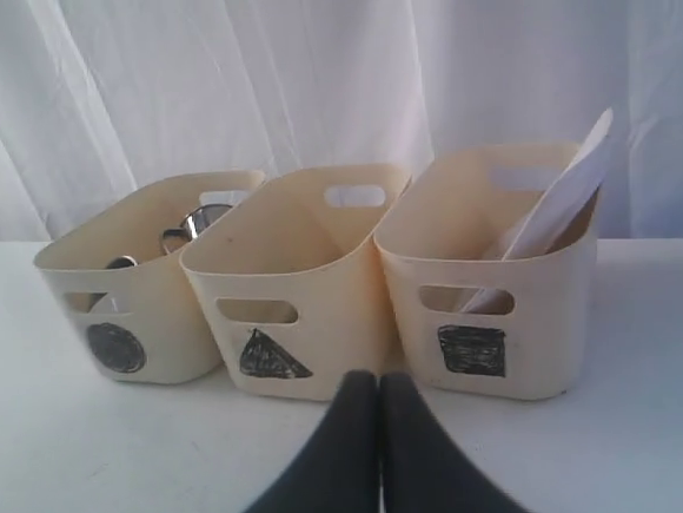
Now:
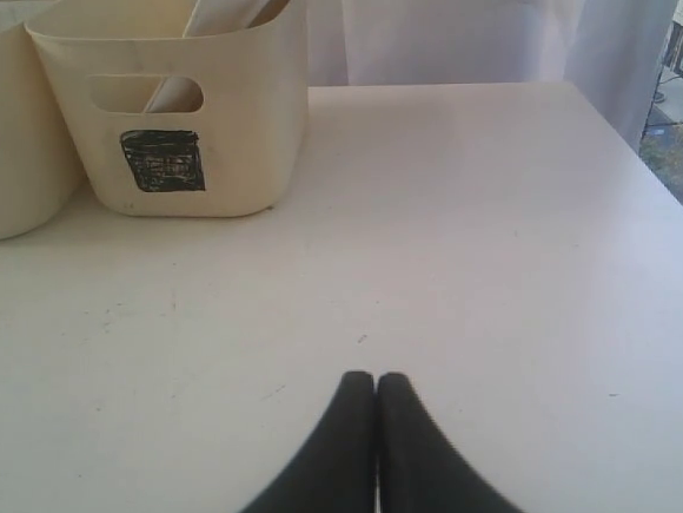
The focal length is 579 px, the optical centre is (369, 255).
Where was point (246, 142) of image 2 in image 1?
[550, 340]
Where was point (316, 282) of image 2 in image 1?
[620, 489]
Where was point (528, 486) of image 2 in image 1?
out of view
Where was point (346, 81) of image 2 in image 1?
[629, 229]
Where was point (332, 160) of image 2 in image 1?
[624, 334]
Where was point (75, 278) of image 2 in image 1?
hidden
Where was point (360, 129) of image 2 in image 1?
[652, 295]
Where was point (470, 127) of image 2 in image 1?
out of view
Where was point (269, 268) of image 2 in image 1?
[568, 463]
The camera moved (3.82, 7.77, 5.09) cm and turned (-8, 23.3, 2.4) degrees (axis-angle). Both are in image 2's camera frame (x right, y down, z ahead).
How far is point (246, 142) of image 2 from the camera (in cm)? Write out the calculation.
Match in image 1: (550, 340)
Lens distortion: small
With the camera's turn undone = (550, 340) rotated by (8, -23.3, -2.4) degrees = (309, 253)
Parallax in y = 253 - 142 = 111 px
Pixels from centre = 253 - 255 = -2 px
Depth = (focal length * move down - pixels from centre * move ahead) / parallax = (579 * 7.77 - (-2) * 5.09) / 111 = (4498.83 - (-10.18)) / 111 = 4509.01 / 111 = 40.6 cm
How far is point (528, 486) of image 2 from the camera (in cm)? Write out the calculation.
Match in image 1: out of view, so can't triangulate
Depth: about 28.6 cm
